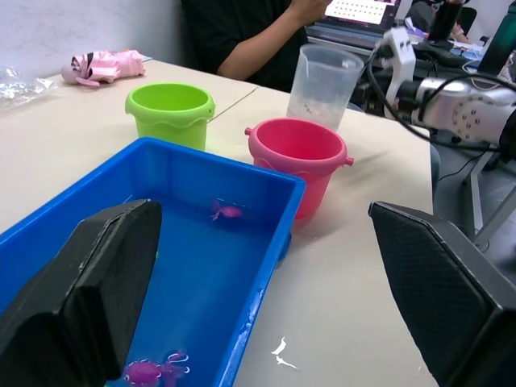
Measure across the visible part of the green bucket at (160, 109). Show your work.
Real size ≈ 10.3 cm
Edges: (126, 102), (207, 120)
Size in the image = √((207 - 126)² + (120 - 102)²) = 83 px
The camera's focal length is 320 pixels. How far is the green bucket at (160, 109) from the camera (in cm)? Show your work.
Depth = focal length · real size / size in the image = 320 · 10.3 / 83 = 39.7 cm
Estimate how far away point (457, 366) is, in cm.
6.3
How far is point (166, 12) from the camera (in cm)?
89.1
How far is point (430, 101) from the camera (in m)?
0.41
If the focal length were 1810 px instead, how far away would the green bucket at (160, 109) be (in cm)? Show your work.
Depth = focal length · real size / size in the image = 1810 · 10.3 / 83 = 224.6 cm
